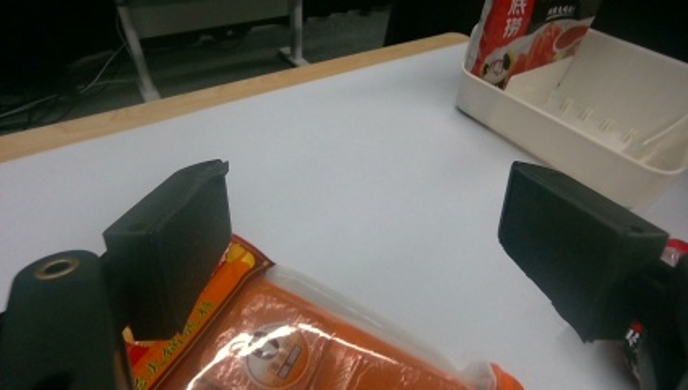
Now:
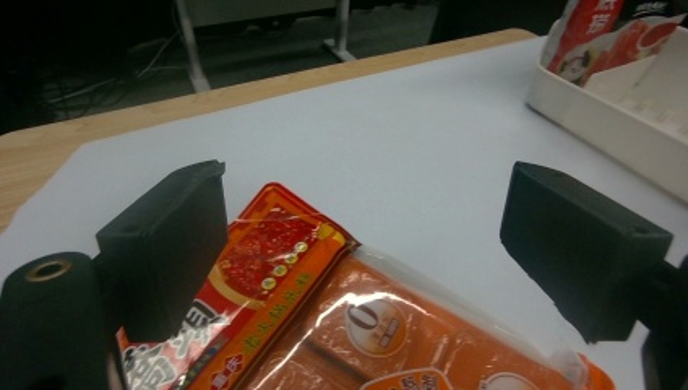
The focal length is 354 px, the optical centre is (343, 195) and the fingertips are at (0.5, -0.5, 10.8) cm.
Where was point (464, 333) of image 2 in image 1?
[372, 355]
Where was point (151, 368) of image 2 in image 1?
out of view
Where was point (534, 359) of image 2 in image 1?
[443, 376]
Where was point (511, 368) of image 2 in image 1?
[418, 388]
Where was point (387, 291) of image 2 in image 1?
[291, 315]
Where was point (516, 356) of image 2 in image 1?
[425, 374]
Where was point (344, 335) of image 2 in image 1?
[241, 368]
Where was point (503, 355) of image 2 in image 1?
[411, 374]
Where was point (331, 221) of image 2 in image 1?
[244, 241]
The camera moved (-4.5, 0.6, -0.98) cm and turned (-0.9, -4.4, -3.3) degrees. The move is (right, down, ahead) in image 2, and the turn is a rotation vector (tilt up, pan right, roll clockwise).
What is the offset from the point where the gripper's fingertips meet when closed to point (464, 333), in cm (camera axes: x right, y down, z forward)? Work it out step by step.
In image 1: (372, 355)
Lens distortion: small
Corrected for the turn = (372, 355) rotated by (0.9, 4.4, 3.3) degrees = (390, 352)
Parallax in x = 390 - 464 = -74 px
Pixels from centre = 390 - 343 = 47 px
Depth = (focal length · move right - pixels from centre · move ahead) / parallax = (354 · (-4.5) - 47 · (-0.98)) / (-74) = (-1593 - (-46.06)) / (-74) = -1546.94 / (-74) = 20.9 cm
Right of the camera = (x - centre x) · depth / focal length = (464 - 343) · 20.9 / 354 = 7.1 cm
Down from the camera = (y - centre y) · depth / focal length = (333 - 195) · 20.9 / 354 = 8.1 cm
Offset = (right, down, depth) - fingertips = (7.1, 8.1, 20.9) - (0.5, -0.5, 10.8) = (6.6, 8.6, 10.1) cm
Between the fingers? no
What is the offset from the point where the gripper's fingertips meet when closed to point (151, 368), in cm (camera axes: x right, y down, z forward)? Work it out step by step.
In image 1: out of view, so can't triangulate
Depth by eye ≈ 19.2 cm
Right of the camera ≈ -10.6 cm
Down from the camera ≈ 9.5 cm
Offset = (right, down, depth) - fingertips = (-10.6, 9.5, 19.2) - (0.5, -0.5, 10.8) = (-11.1, 10.0, 8.4) cm
Between the fingers? no
